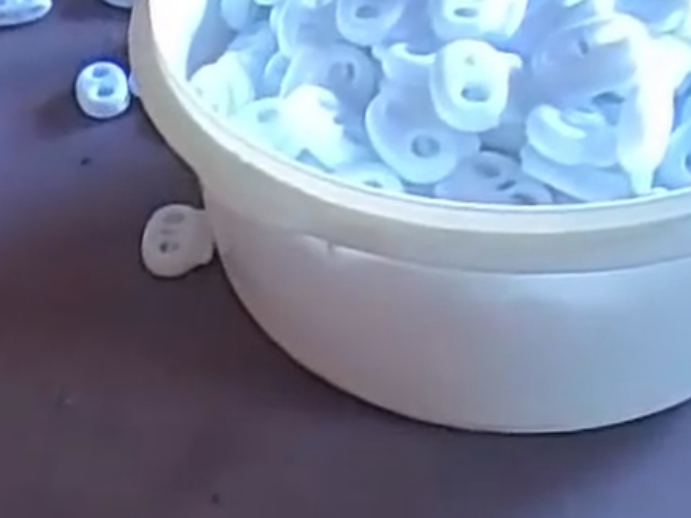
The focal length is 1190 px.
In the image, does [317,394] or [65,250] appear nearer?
[317,394]

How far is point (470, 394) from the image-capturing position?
0.245 m

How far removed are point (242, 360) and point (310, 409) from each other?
0.022 meters

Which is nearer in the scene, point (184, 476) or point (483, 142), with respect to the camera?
point (483, 142)

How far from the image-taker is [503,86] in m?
0.230

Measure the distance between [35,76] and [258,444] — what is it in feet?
0.522

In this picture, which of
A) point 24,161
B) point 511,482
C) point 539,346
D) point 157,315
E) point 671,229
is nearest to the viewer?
point 671,229

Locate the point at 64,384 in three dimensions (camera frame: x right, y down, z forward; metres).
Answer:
(-0.066, 0.029, 0.281)

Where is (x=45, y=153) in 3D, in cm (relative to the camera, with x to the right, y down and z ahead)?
(-8.6, -3.0, 34.0)

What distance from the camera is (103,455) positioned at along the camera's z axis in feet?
0.869

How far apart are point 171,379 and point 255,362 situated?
0.066ft

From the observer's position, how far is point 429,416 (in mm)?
258

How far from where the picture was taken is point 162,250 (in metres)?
0.301

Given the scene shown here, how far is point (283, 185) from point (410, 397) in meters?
0.063

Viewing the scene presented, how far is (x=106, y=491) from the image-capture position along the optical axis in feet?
0.847

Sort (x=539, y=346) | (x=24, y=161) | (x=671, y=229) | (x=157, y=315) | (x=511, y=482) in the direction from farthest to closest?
(x=24, y=161), (x=157, y=315), (x=511, y=482), (x=539, y=346), (x=671, y=229)

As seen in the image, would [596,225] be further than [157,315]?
No

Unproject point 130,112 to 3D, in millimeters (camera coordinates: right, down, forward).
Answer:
(-63, -43, 347)

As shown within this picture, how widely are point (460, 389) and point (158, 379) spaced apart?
0.075 meters

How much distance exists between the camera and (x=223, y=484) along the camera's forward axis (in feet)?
0.838

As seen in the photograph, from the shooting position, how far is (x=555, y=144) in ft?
0.729

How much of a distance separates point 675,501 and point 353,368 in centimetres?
7.1

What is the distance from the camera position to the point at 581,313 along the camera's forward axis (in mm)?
218
